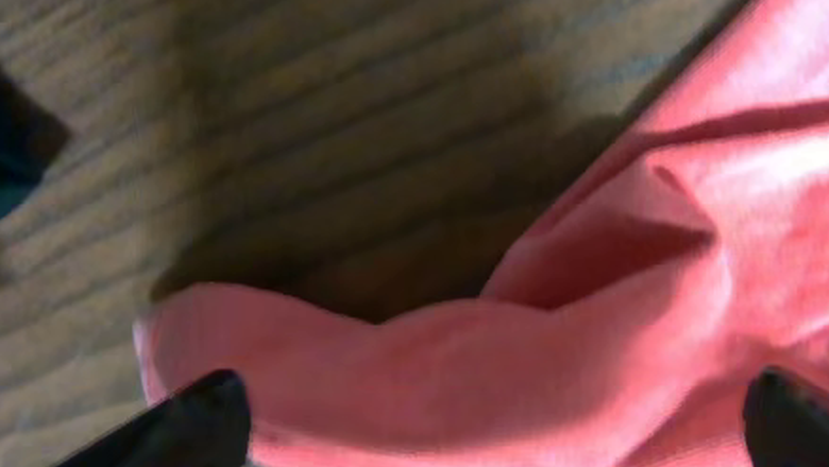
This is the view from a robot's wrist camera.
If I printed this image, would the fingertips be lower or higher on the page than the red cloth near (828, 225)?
lower
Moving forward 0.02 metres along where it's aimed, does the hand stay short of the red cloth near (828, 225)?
yes
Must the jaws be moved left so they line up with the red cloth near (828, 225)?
no
